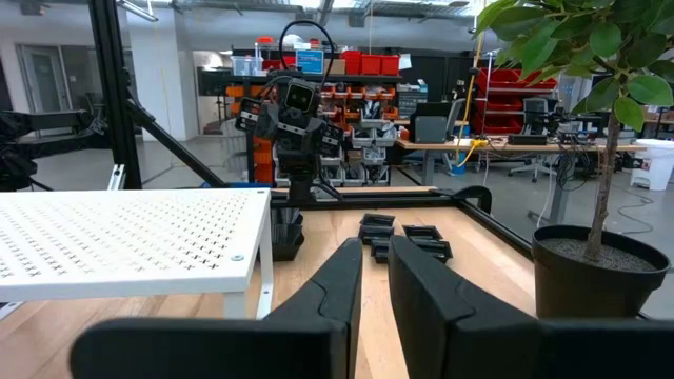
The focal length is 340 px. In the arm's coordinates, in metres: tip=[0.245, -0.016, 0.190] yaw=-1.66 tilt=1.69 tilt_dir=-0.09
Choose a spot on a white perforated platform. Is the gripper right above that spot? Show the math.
White perforated platform: at (99, 243)
Spot straight below the gripper: below the picture
Offset right in the picture ≈ -0.199 m
Offset up in the picture ≈ 0.148 m
Picture right, in the arm's axes = (cos(yaw), sin(yaw)) = (cos(-1.66), sin(-1.66)) = (-0.089, -0.996)
Picture up, in the arm's axes = (-sin(yaw), cos(yaw)) = (0.996, -0.089)
Move = offset right * picture right + offset up * picture up = -0.199 * (-0.089, -0.996) + 0.148 * (0.996, -0.089) = (0.165, 0.185) m
Target = tip + move = (0.245, -0.016) + (0.165, 0.185) = (0.410, 0.169) m
Distance to move = sqrt(0.165^2 + 0.185^2) = 0.248 m
Lined up (within 0.02 m)? 0.248 >= 0.02, so no
